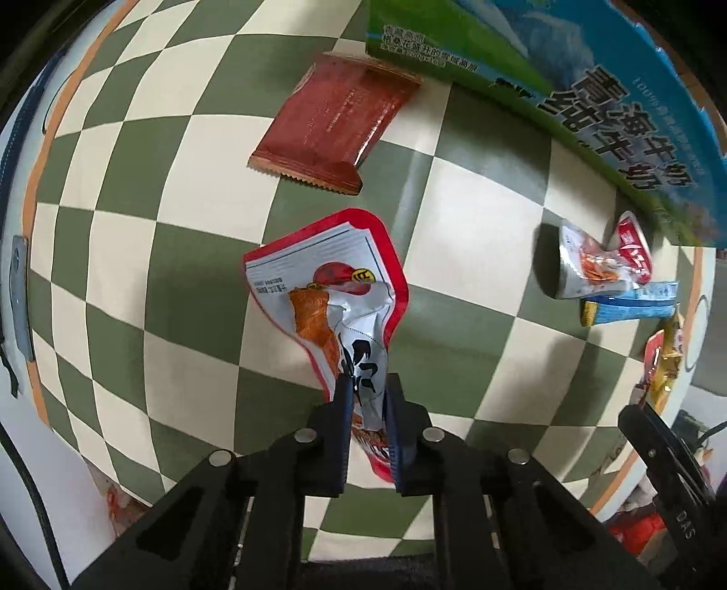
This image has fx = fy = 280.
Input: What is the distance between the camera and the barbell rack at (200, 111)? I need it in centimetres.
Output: There isn't a barbell rack in this view.
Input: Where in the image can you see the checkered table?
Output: (136, 282)
